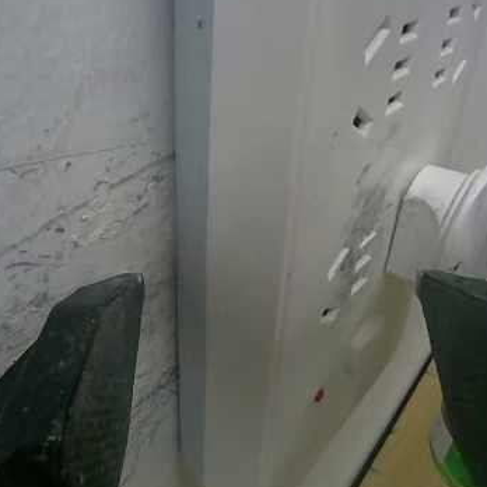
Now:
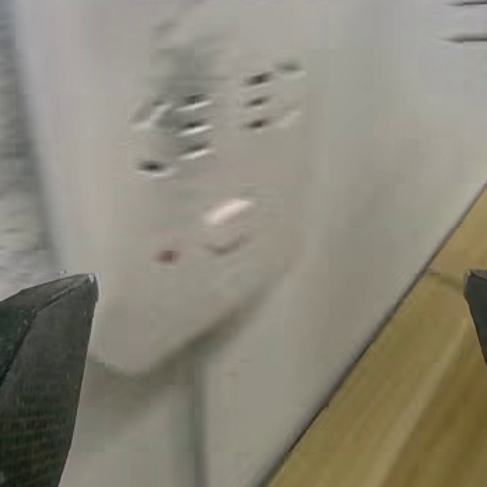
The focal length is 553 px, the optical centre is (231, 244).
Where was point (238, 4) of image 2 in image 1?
[415, 130]
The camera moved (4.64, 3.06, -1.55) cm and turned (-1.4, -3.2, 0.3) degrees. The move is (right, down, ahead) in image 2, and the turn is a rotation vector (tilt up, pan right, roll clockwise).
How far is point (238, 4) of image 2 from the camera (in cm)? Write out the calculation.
Same point in image 1: (415, 130)
Lens distortion: small
Corrected for the turn = (415, 130) rotated by (1.4, 3.2, -0.3) degrees = (450, 112)
Shift in x = 450 - 238 = 212 px
Pixels from centre = 450 - 231 = 219 px
Depth = (focal length · move right - pixels from centre · move ahead) / shift = (553 · 4.64 - 219 · (-1.55)) / 212 = (2565.92 - (-339.45)) / 212 = 2905.37 / 212 = 13.7 cm
